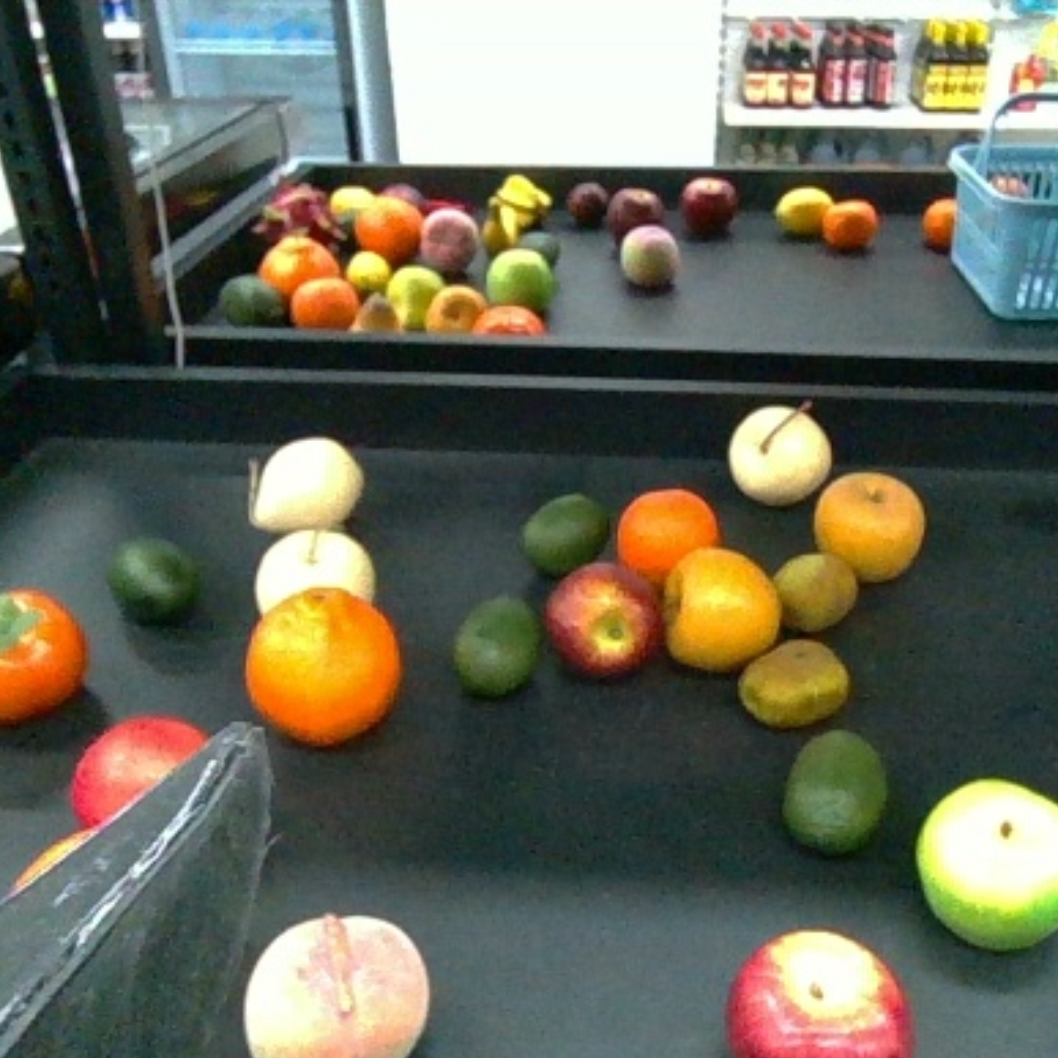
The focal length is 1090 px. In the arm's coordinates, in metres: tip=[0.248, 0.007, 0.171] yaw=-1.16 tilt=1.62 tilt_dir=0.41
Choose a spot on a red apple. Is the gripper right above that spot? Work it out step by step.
Red apple: at (821, 1029)
Going straight down, the gripper lands: below the image
Gap right in the image: about 0.074 m
Gap up in the image: about 0.239 m
Image right, in the arm's axes = (cos(yaw), sin(yaw)) = (cos(-1.16), sin(-1.16)) = (0.399, -0.917)
Image up, in the arm's axes = (-sin(yaw), cos(yaw)) = (0.917, 0.399)
Move = gap right * image right + gap up * image up = 0.074 * (0.399, -0.917) + 0.239 * (0.917, 0.399) = (0.249, 0.028) m
Target = tip + move = (0.248, 0.007) + (0.249, 0.028) = (0.497, 0.035) m
Length of the move = sqrt(0.249^2 + 0.028^2) = 0.251 m
Lined up (within 0.02 m)? 0.251 >= 0.02, so no
